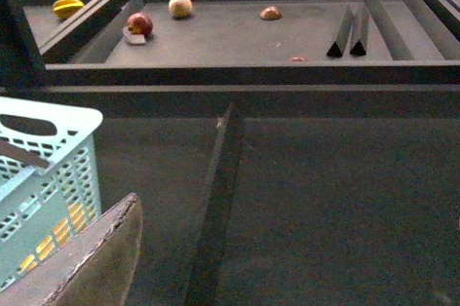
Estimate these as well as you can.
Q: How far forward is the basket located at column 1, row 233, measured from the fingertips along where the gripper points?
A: 19.9 cm
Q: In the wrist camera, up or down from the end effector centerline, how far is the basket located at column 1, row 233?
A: down: 21.6 cm
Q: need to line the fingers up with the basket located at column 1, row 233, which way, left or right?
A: left
